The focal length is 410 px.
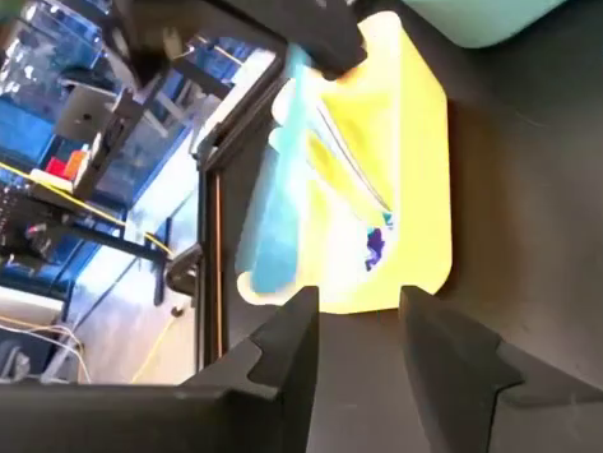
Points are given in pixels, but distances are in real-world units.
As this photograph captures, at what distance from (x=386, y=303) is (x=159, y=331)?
2604 millimetres

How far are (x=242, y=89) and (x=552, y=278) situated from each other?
52.5cm

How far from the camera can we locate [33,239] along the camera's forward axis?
2104mm

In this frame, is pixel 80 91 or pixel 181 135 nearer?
pixel 80 91

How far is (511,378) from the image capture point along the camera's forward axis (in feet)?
0.194

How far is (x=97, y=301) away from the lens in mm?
3831

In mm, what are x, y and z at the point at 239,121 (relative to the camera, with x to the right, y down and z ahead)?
(-88, -148, 591)

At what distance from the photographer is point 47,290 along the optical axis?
162.53 inches

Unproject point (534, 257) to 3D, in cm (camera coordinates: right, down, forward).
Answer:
(12.4, 1.6, 21.3)

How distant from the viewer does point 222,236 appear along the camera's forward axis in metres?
0.516

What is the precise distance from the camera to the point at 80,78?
248.6 centimetres

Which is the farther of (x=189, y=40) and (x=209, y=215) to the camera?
(x=209, y=215)

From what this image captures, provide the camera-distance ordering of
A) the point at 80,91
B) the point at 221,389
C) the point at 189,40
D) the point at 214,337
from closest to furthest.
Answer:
the point at 221,389 → the point at 189,40 → the point at 214,337 → the point at 80,91

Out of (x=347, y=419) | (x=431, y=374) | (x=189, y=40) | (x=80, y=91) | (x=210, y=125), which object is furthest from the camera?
(x=80, y=91)

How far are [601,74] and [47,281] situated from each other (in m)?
4.713

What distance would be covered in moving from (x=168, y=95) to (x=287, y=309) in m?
2.851

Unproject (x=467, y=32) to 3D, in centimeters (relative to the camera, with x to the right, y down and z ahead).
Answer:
(11.3, -13.2, 27.5)

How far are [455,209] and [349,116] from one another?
0.146 m

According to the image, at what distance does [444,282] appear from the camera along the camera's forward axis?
0.252m

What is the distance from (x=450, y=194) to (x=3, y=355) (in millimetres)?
4225

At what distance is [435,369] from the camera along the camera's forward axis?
0.259ft

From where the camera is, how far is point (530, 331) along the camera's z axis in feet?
0.655

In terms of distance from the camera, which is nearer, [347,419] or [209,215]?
[347,419]
